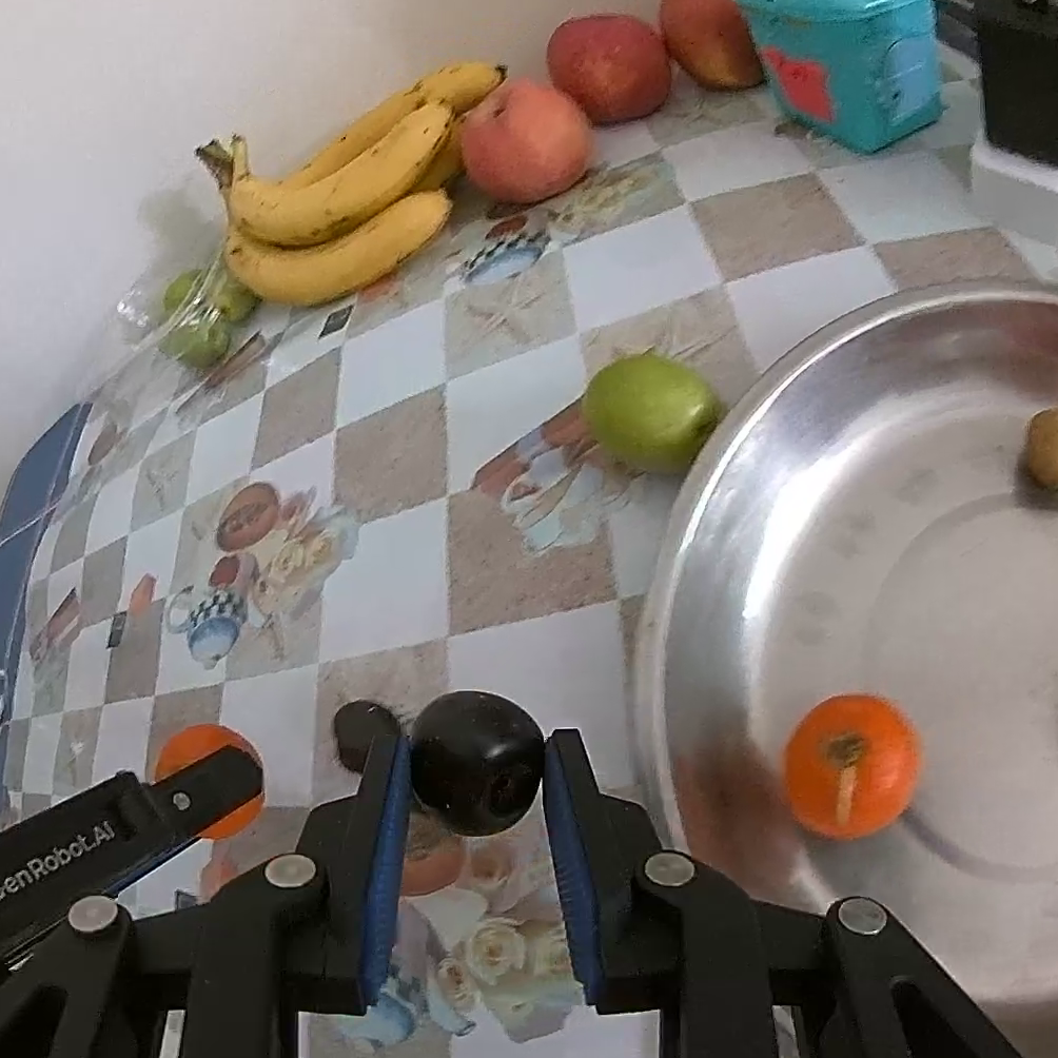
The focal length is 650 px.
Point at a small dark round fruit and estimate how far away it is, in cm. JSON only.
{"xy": [478, 761], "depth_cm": 11.5}
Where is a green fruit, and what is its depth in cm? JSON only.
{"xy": [649, 413], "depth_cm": 18.9}
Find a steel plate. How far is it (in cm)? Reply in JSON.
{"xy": [684, 534], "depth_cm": 16.9}
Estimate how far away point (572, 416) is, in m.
0.245
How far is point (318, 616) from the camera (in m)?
0.279
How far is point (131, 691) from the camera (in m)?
0.346
